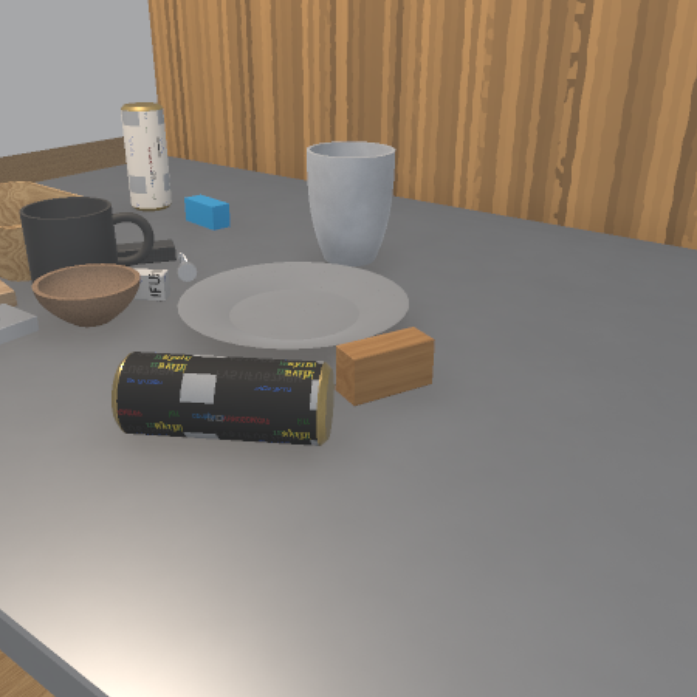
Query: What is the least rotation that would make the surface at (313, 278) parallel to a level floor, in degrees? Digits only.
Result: 18
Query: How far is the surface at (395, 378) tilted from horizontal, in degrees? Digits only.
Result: 90
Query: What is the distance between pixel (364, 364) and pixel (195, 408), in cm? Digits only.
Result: 12
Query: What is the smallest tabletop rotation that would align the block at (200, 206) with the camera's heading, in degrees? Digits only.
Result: 45
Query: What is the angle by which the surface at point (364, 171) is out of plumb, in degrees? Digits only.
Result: 1
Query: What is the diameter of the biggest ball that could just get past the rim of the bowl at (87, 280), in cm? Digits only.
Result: 8
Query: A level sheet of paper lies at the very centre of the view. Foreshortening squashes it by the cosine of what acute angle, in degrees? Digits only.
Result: 64
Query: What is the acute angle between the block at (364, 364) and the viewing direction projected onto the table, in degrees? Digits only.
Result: 59
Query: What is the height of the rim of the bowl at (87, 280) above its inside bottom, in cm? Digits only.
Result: 3
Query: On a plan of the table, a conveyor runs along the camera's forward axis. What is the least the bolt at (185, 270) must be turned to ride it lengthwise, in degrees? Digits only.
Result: 18
